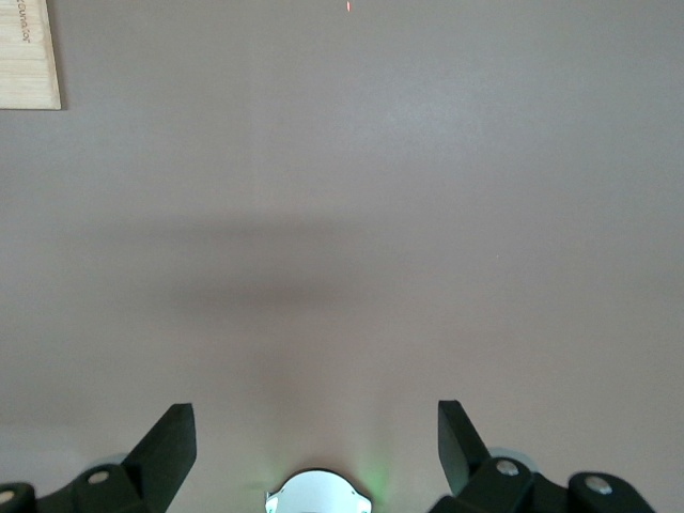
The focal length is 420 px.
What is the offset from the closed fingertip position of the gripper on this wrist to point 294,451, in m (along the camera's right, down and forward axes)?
(-0.078, 0.280, 0.560)

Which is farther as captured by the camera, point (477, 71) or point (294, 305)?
point (294, 305)

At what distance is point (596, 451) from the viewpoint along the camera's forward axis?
27.57 inches

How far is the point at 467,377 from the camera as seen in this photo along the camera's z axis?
0.68 m

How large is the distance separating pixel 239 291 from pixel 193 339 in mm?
118

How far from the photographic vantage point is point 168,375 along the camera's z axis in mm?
698

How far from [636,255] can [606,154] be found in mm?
163

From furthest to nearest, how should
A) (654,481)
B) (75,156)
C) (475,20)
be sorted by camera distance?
(654,481) > (75,156) > (475,20)

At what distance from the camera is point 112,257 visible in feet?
2.14

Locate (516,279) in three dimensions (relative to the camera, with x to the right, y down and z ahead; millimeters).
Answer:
(266, 33, 637)

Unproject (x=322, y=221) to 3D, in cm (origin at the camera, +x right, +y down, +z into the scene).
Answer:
(-3.4, -5.5, 62.7)

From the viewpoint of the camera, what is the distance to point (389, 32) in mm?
562

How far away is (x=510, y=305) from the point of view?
2.120ft

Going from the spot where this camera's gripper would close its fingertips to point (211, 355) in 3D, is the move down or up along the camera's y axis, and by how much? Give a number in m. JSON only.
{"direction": "down", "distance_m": 0.102}

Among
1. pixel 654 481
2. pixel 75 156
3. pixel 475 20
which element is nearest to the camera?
pixel 475 20

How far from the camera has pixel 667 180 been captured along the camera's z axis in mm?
594

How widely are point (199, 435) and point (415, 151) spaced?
23.66 inches

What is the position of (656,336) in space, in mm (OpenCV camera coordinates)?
(494, 124, 649)

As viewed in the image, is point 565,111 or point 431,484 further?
point 431,484

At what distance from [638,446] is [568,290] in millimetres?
315

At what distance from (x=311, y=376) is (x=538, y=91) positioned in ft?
1.81

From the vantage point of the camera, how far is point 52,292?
66.9 centimetres

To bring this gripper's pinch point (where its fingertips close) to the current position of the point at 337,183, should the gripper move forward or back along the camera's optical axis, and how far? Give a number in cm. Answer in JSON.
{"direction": "forward", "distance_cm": 44.9}

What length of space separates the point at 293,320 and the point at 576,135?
0.50 m

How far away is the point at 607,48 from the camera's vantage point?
0.56m

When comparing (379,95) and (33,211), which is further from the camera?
(33,211)

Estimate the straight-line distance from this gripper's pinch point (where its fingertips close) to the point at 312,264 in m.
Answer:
0.48
